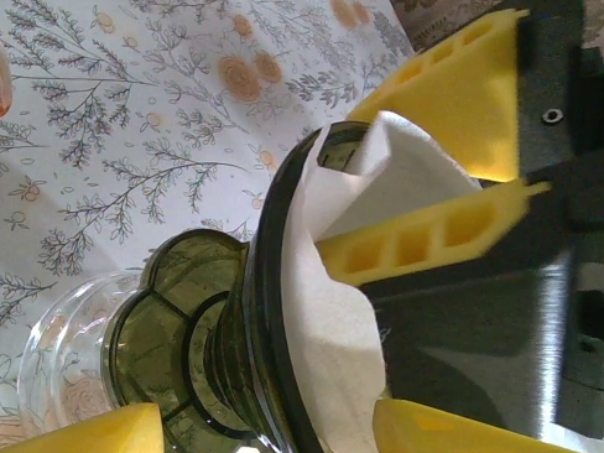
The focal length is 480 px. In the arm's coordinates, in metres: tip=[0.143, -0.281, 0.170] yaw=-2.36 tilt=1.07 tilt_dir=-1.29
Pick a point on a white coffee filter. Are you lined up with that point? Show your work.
White coffee filter: pixel (353, 321)
Where the gripper would land if it went straight down: (267, 423)
Error right in the image ~ 0.001 m
Error up in the image ~ 0.016 m
Image right, in the arm's axes = (cos(yaw), sin(yaw)) = (cos(-2.36), sin(-2.36)) = (-0.710, -0.704)
Image up, in the arm's axes = (-sin(yaw), cos(yaw)) = (0.704, -0.710)
Move = error right * image right + error up * image up = 0.001 * (-0.710, -0.704) + 0.016 * (0.704, -0.710) = (0.011, -0.012) m
Target = tip + move = (0.143, -0.281) + (0.011, -0.012) = (0.154, -0.293) m
Length of the move = sqrt(0.011**2 + (-0.012)**2) = 0.016 m
Lined up (within 0.02 m)? 0.016 < 0.02, so yes
